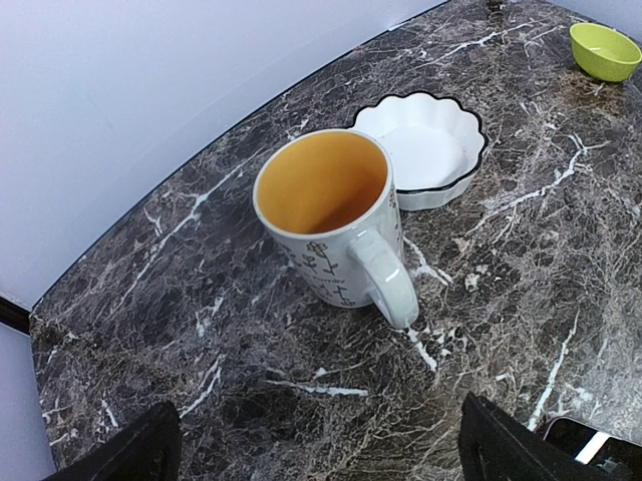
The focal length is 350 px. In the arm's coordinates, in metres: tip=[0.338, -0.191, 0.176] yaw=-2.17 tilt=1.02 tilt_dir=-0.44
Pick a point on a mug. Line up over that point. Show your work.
Mug: at (324, 195)
Where the gripper would land: (378, 432)
Error right in the image ≈ -0.017 m
Error up in the image ≈ 0.165 m
Image right, in the arm's axes = (cos(yaw), sin(yaw)) = (cos(-2.17), sin(-2.17)) = (-0.564, -0.826)
Image up, in the arm's axes = (-sin(yaw), cos(yaw)) = (0.826, -0.564)
Move = error right × image right + error up × image up = -0.017 × (-0.564, -0.826) + 0.165 × (0.826, -0.564) = (0.146, -0.079) m
Target = tip + move = (0.338, -0.191) + (0.146, -0.079) = (0.484, -0.270) m
Length of the move = √(0.146² + (-0.079)²) = 0.166 m
Lined up to begin with (within 0.02 m)? 0.166 ≥ 0.02, so no
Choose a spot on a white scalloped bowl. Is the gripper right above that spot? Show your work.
White scalloped bowl: at (433, 139)
Where the gripper would land: (378, 432)
Error right in the image ≈ 0.090 m
Error up in the image ≈ 0.267 m
Image right, in the arm's axes = (cos(yaw), sin(yaw)) = (cos(-2.17), sin(-2.17)) = (-0.564, -0.826)
Image up, in the arm's axes = (-sin(yaw), cos(yaw)) = (0.826, -0.564)
Move = error right × image right + error up × image up = 0.090 × (-0.564, -0.826) + 0.267 × (0.826, -0.564) = (0.170, -0.225) m
Target = tip + move = (0.338, -0.191) + (0.170, -0.225) = (0.508, -0.416) m
Length of the move = √(0.170² + (-0.225)²) = 0.282 m
Lined up (within 0.02 m)? 0.282 ≥ 0.02, so no
